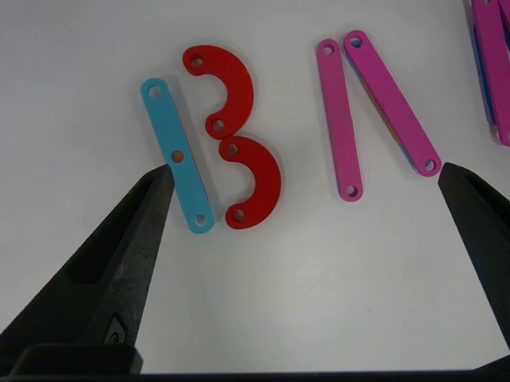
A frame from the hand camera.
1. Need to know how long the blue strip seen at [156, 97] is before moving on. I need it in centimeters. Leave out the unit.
12.0
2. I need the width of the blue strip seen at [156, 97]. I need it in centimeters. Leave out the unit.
2.0
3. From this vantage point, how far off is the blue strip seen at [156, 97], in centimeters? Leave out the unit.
25.1
